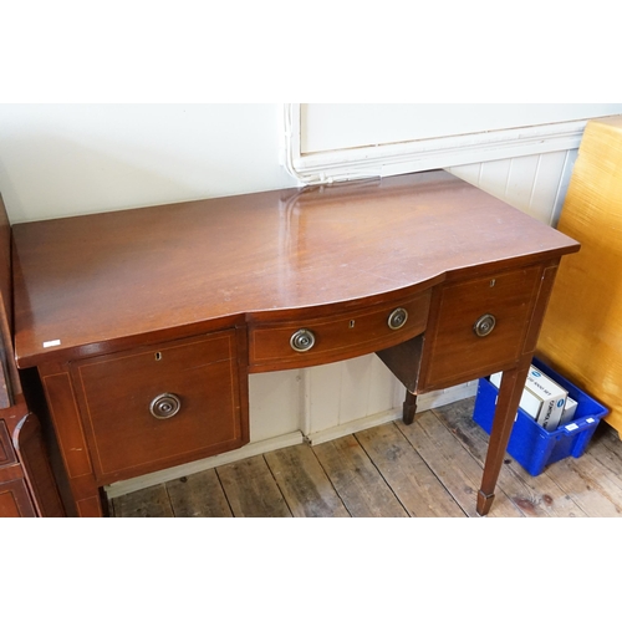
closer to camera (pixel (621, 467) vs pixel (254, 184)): pixel (254, 184)
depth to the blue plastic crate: 271 cm
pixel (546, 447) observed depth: 269 cm
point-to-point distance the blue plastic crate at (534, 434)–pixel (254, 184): 106 cm
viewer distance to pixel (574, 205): 273 cm
